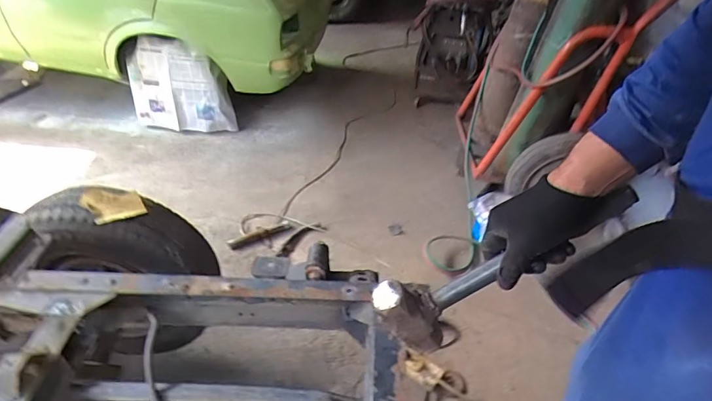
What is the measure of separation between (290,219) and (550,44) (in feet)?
5.051

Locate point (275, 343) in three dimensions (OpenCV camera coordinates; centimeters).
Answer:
(-29.7, 52.5, 159.4)

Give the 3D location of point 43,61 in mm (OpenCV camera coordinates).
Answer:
(-1539, -685, 2139)

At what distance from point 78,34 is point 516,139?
2.113 meters

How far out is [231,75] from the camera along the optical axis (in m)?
2.463

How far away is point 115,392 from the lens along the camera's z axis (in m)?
0.730

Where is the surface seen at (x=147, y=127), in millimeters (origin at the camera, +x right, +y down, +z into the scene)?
(-1205, -422, 2511)

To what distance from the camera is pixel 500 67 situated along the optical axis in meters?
2.611

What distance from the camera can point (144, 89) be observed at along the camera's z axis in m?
2.325

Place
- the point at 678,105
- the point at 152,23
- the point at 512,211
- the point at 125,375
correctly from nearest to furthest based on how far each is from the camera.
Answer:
the point at 678,105
the point at 512,211
the point at 125,375
the point at 152,23

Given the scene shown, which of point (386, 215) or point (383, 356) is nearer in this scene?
point (383, 356)

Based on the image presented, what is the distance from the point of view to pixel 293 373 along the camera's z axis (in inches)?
59.58

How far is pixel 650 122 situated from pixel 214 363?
144.6 cm

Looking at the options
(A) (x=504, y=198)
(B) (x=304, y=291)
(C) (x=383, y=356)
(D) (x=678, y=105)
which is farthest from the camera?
(A) (x=504, y=198)

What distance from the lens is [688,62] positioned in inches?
16.30

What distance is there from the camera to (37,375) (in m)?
0.692

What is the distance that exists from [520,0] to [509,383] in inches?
81.20

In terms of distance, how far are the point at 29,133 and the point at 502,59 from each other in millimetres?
2666

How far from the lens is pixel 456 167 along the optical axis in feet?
9.433

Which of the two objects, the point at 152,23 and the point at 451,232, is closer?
the point at 152,23

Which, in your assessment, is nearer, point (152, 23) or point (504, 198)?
point (152, 23)

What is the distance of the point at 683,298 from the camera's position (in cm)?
25.9

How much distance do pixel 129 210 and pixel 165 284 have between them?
310 millimetres
